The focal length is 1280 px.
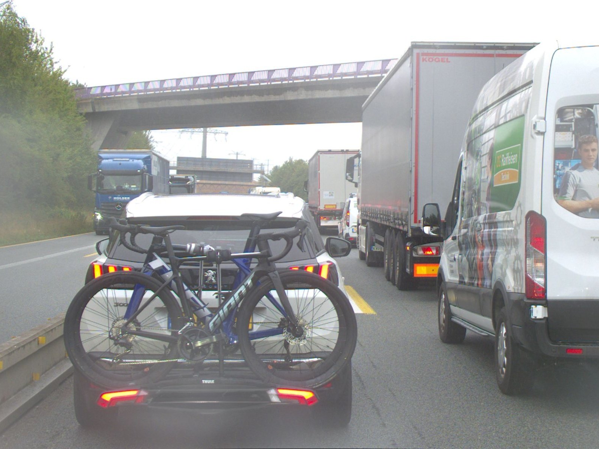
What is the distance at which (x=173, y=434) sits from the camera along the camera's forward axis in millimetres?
7098

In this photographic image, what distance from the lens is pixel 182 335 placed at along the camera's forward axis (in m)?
7.40

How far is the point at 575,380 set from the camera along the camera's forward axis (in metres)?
8.98

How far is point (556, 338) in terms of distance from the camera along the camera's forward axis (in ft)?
29.4

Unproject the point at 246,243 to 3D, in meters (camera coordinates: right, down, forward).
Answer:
(-0.30, 0.11, 7.20)

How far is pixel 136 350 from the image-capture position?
710 cm

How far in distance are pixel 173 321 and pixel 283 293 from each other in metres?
0.78

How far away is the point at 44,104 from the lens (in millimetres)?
72186

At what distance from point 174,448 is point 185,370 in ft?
1.40

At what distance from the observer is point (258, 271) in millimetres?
7252

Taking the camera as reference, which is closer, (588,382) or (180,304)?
(180,304)

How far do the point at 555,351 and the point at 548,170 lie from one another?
4.15 ft

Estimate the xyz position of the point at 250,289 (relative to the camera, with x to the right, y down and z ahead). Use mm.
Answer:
(-280, 371, 7360)

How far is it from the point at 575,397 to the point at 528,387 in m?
0.35

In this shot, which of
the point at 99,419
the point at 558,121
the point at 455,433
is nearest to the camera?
the point at 99,419

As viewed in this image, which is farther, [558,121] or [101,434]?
[558,121]

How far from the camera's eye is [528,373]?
9.08m

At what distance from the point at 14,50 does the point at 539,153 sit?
5914 centimetres

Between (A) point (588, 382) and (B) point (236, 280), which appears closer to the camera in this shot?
(B) point (236, 280)

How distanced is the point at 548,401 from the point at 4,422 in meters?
3.73

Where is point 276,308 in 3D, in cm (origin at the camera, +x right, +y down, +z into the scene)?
(-13, 47, 727)

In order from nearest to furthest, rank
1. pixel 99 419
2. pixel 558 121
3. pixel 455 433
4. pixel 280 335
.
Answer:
pixel 99 419 → pixel 280 335 → pixel 455 433 → pixel 558 121

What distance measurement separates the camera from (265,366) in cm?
713
